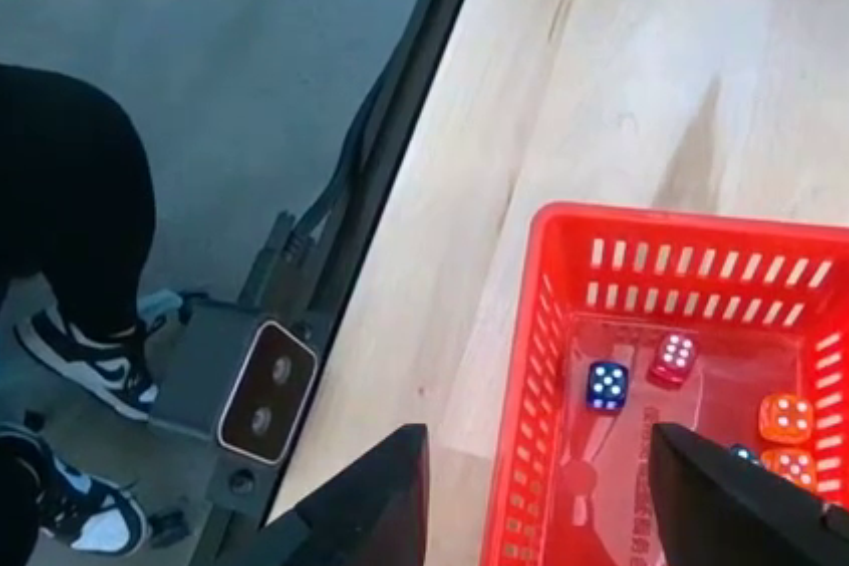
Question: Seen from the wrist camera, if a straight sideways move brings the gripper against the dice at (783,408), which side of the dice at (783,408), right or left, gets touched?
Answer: Left.

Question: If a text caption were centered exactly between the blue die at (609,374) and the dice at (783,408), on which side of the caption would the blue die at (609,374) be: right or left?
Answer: Left.

